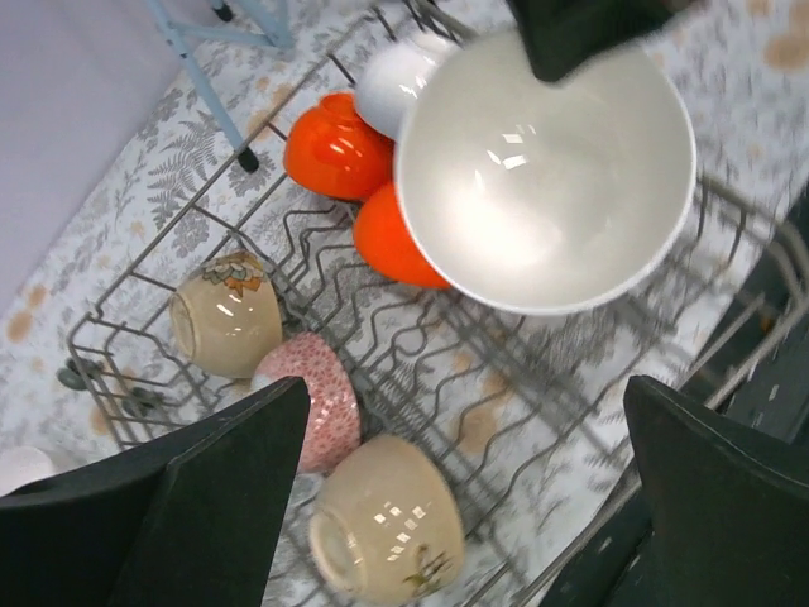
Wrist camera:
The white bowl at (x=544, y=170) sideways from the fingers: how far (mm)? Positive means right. 34
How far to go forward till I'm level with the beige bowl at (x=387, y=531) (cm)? 3.0
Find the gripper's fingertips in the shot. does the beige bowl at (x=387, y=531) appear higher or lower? Lower.
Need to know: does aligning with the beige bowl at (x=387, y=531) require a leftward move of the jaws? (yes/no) Yes.
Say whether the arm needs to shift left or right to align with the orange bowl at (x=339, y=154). left
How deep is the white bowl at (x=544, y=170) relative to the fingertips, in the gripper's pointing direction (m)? 0.138
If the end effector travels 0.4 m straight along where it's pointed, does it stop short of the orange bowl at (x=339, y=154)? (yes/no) No.
